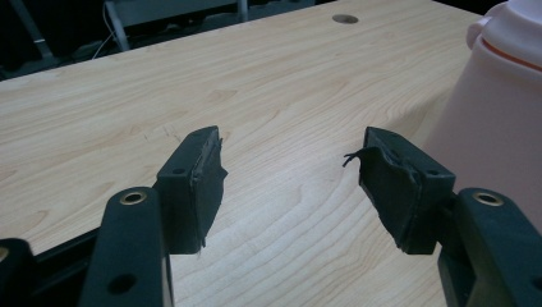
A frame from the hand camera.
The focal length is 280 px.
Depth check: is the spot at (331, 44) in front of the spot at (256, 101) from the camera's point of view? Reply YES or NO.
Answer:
NO.
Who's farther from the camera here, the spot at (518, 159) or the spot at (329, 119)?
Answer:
spot at (329, 119)
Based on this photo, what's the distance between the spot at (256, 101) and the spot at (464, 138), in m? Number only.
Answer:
0.211
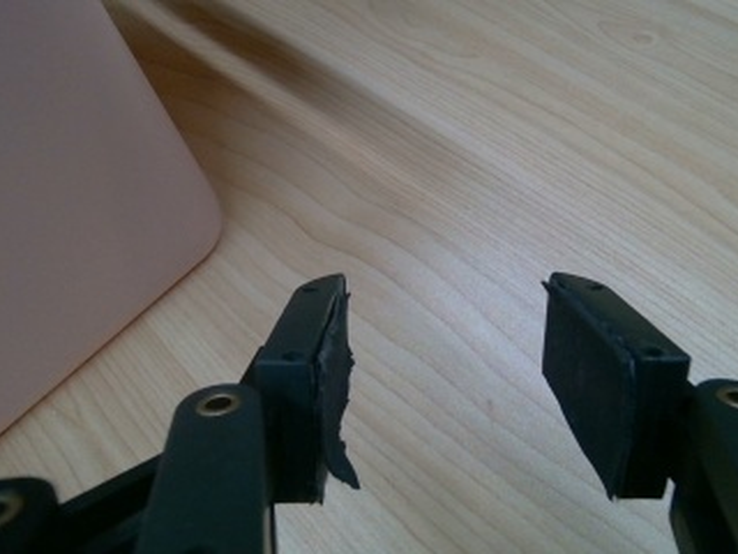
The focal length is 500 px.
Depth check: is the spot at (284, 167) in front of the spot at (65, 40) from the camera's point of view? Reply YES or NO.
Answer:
NO.
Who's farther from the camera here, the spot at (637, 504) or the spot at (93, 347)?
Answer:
spot at (93, 347)
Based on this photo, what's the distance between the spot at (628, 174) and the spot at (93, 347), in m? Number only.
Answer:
0.220
